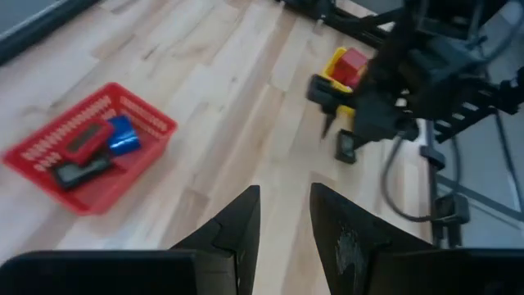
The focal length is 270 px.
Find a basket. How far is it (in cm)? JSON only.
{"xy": [31, 156], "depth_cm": 29.9}
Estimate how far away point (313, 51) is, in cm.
62.5
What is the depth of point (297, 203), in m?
0.410
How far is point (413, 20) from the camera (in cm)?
28.9
